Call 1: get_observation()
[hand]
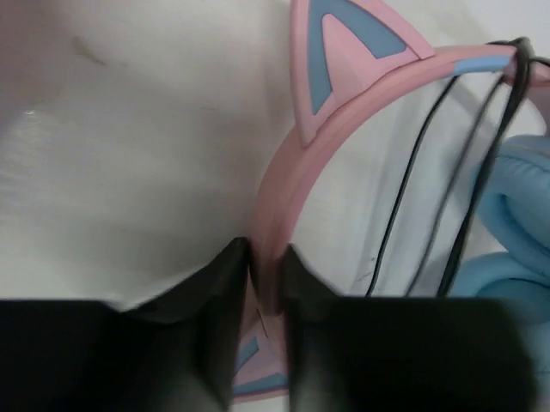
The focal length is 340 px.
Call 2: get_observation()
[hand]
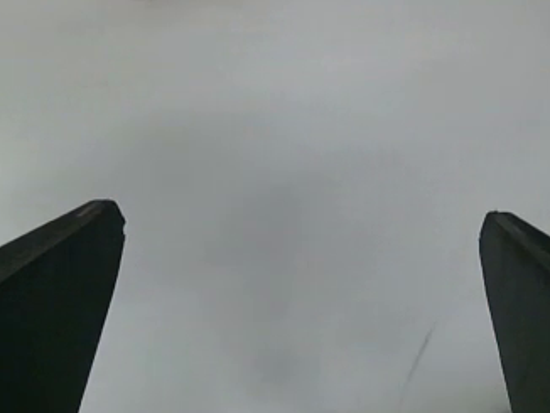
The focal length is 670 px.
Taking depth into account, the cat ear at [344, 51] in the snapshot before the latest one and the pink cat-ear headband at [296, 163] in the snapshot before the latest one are 1.4 inches apart.
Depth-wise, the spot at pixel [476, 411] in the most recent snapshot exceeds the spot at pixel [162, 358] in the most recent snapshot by 3.3 inches.
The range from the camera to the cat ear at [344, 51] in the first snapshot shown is 4.0 inches.
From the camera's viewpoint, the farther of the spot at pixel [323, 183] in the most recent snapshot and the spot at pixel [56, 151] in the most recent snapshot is the spot at pixel [323, 183] in the most recent snapshot.
